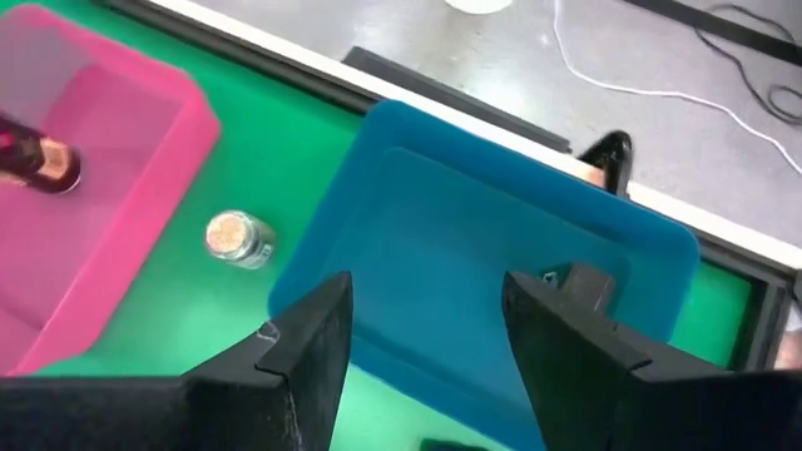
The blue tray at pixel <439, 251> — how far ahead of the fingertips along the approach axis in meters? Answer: approximately 0.226m
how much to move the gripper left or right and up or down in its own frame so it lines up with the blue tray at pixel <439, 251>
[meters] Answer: right 0.024m, then down 0.090m
